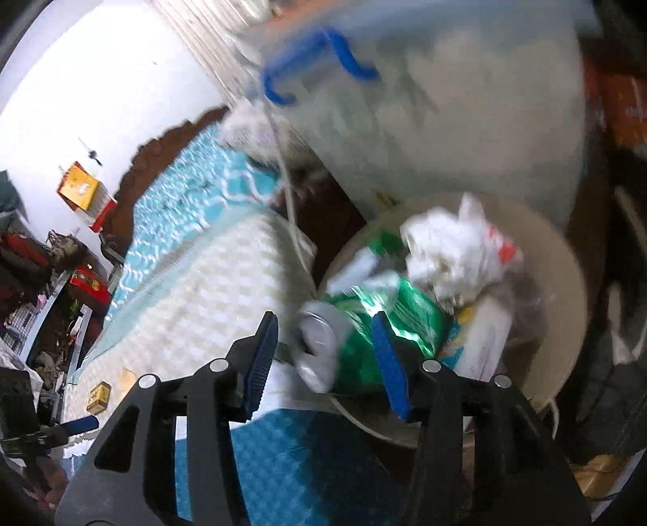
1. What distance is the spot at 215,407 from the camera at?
Approximately 56 mm.
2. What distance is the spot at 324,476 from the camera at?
Approximately 110 mm.
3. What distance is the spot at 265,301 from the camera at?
Approximately 249 mm.
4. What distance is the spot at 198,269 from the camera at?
Approximately 389 mm.
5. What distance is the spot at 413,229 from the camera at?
Approximately 179 mm.
